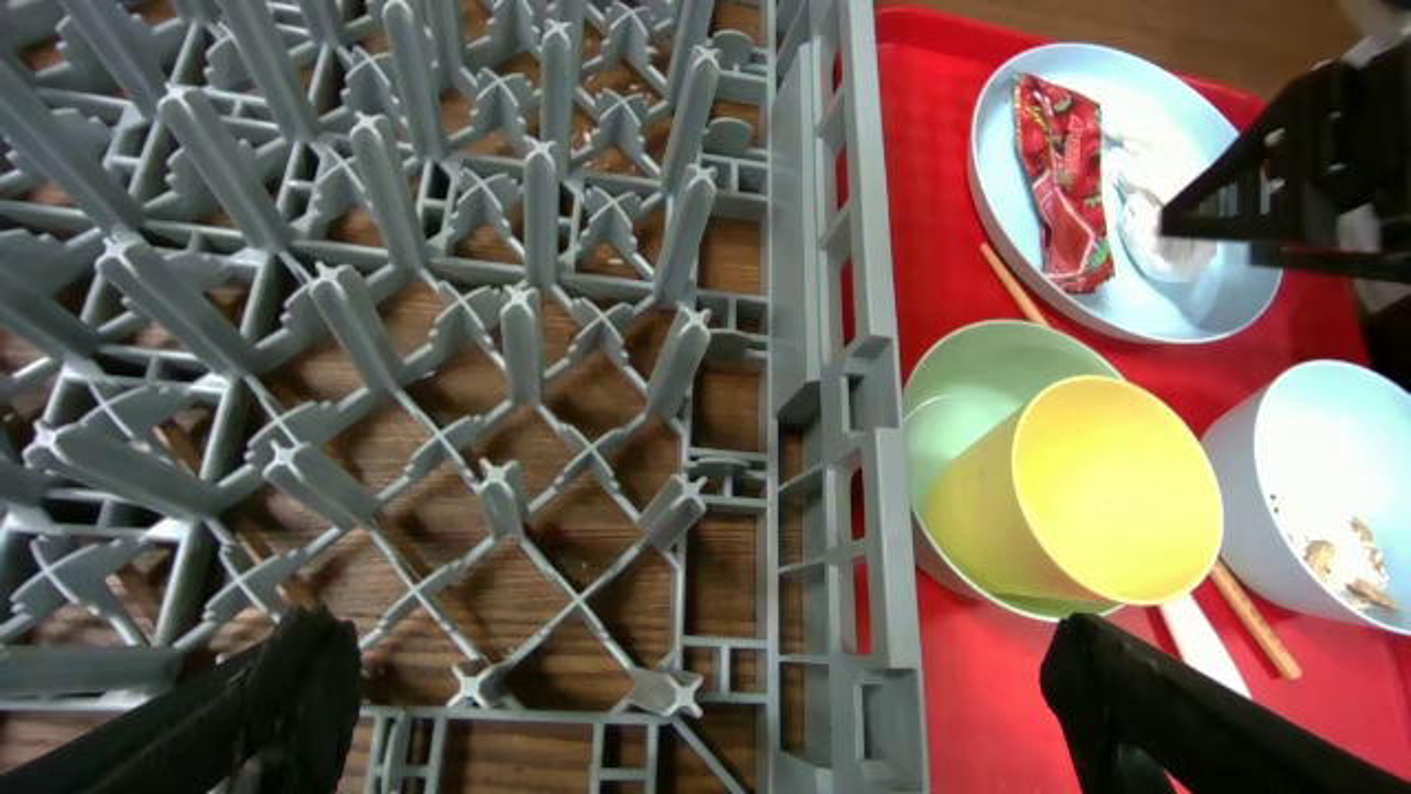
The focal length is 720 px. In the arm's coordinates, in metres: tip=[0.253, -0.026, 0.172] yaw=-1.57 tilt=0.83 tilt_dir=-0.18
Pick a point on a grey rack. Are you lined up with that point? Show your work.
Grey rack: pixel (155, 166)
Where the gripper would land if lowered straight down: (607, 662)
Error right in the image ≈ -0.185 m
Error up in the image ≈ 0.177 m
Image right, in the arm's axes = (cos(yaw), sin(yaw)) = (cos(-1.57), sin(-1.57)) = (0.001, -1.000)
Image up, in the arm's axes = (-sin(yaw), cos(yaw)) = (1.000, 0.001)
Move = error right * image right + error up * image up = -0.185 * (0.001, -1.000) + 0.177 * (1.000, 0.001) = (0.177, 0.185) m
Goal = tip + move = (0.253, -0.026) + (0.177, 0.185) = (0.430, 0.159) m
Distance to move = sqrt(0.177^2 + 0.185^2) = 0.256 m
Lined up (within 0.02 m)? 0.256 >= 0.02, so no
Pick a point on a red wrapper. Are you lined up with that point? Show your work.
Red wrapper: pixel (1054, 113)
Where the gripper would land if lowered straight down: (607, 662)
Error right in the image ≈ 0.227 m
Error up in the image ≈ 0.282 m
Image right, in the arm's axes = (cos(yaw), sin(yaw)) = (cos(-1.57), sin(-1.57)) = (0.001, -1.000)
Image up, in the arm's axes = (-sin(yaw), cos(yaw)) = (1.000, 0.001)
Move = error right * image right + error up * image up = 0.227 * (0.001, -1.000) + 0.282 * (1.000, 0.001) = (0.282, -0.227) m
Goal = tip + move = (0.253, -0.026) + (0.282, -0.227) = (0.535, -0.253) m
Distance to move = sqrt(0.282^2 + (-0.227)^2) = 0.362 m
Lined up (within 0.02 m)? 0.362 >= 0.02, so no
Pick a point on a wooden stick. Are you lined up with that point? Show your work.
Wooden stick: pixel (1286, 664)
Where the gripper would land if lowered straight down: (607, 662)
Error right in the image ≈ 0.295 m
Error up in the image ≈ 0.000 m
Image right, in the arm's axes = (cos(yaw), sin(yaw)) = (cos(-1.57), sin(-1.57)) = (0.001, -1.000)
Image up, in the arm's axes = (-sin(yaw), cos(yaw)) = (1.000, 0.001)
Move = error right * image right + error up * image up = 0.295 * (0.001, -1.000) + 0.000 * (1.000, 0.001) = (0.000, -0.295) m
Goal = tip + move = (0.253, -0.026) + (0.000, -0.295) = (0.253, -0.321) m
Distance to move = sqrt(0.000^2 + (-0.295)^2) = 0.295 m
Lined up (within 0.02 m)? 0.295 >= 0.02, so no
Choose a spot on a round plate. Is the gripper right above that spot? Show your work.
Round plate: pixel (1193, 312)
Where the gripper would land if lowered straight down: (607, 662)
Error right in the image ≈ 0.296 m
Error up in the image ≈ 0.173 m
Image right, in the arm's axes = (cos(yaw), sin(yaw)) = (cos(-1.57), sin(-1.57)) = (0.001, -1.000)
Image up, in the arm's axes = (-sin(yaw), cos(yaw)) = (1.000, 0.001)
Move = error right * image right + error up * image up = 0.296 * (0.001, -1.000) + 0.173 * (1.000, 0.001) = (0.173, -0.296) m
Goal = tip + move = (0.253, -0.026) + (0.173, -0.296) = (0.426, -0.322) m
Distance to move = sqrt(0.173^2 + (-0.296)^2) = 0.343 m
Lined up (within 0.02 m)? 0.343 >= 0.02, so no
